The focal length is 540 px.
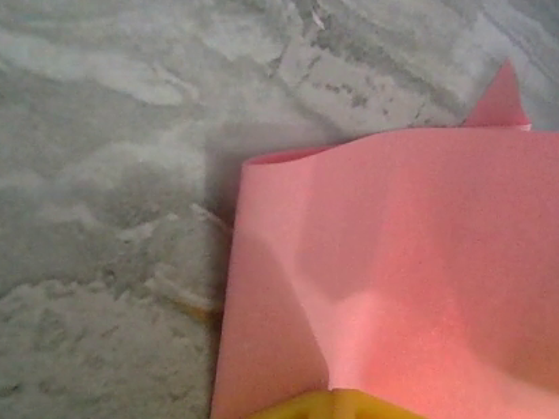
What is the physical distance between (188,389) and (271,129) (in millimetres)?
35

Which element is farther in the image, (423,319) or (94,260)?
(423,319)

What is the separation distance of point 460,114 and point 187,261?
0.186ft

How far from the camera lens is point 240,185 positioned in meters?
0.063

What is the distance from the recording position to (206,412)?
0.238 feet

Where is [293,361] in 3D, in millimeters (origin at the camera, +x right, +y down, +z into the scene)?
(2, 22, 79)

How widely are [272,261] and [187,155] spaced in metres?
0.019

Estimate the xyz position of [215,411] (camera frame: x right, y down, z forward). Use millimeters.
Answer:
(-9, 28, 73)

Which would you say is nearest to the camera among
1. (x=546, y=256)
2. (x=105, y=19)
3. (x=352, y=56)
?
(x=105, y=19)

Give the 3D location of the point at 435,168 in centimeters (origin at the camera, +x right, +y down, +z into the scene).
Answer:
(2.6, -0.7, 8.6)

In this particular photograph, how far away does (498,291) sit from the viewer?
9.3cm

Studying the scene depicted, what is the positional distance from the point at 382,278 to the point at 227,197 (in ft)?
0.118

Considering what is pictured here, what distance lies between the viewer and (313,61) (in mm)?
65

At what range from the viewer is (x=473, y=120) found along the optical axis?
0.095 metres

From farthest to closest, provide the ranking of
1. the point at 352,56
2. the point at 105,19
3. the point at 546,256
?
the point at 546,256 → the point at 352,56 → the point at 105,19

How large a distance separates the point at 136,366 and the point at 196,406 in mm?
13

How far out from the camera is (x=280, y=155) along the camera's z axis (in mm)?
66

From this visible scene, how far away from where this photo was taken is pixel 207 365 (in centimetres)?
7.0

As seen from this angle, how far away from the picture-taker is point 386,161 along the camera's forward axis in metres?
0.080

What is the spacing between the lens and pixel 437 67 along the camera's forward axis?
0.083 metres

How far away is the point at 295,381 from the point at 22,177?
0.051 metres

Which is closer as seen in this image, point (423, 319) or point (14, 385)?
point (14, 385)
